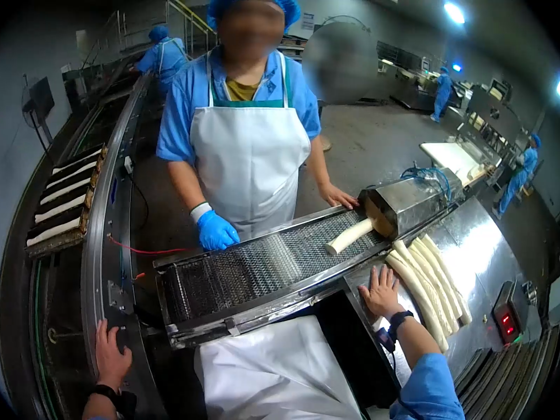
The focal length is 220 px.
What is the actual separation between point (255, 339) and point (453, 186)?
44.54 inches

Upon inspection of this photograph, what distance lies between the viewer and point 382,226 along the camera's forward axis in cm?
68.5

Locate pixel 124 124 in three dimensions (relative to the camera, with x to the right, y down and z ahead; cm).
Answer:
(-109.0, -60.9, 113.2)

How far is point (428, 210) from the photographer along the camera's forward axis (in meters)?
0.727

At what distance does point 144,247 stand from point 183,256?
1.467 meters

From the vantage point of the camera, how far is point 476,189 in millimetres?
1099

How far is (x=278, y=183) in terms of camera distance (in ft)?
2.100

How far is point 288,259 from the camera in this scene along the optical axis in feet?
2.030

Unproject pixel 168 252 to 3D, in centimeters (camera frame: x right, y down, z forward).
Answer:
(-37.9, 14.4, 65.2)

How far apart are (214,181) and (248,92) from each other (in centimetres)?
27.3

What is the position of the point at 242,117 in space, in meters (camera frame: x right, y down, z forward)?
(-0.090, -0.229, 0.489)

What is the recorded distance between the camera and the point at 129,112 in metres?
1.308

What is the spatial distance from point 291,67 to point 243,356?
0.859 metres

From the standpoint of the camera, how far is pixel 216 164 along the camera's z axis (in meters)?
0.561

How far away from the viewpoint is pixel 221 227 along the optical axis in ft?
1.952

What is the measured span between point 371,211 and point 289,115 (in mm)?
435

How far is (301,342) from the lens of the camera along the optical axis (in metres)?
0.576

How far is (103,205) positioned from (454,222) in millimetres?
1600
